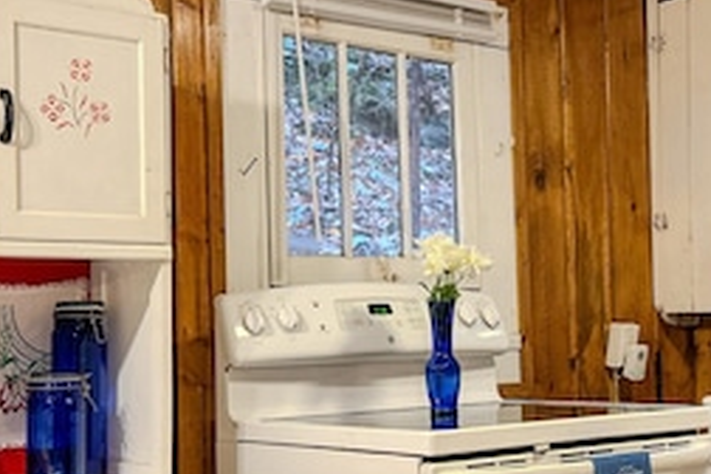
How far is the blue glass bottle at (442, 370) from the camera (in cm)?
241.6
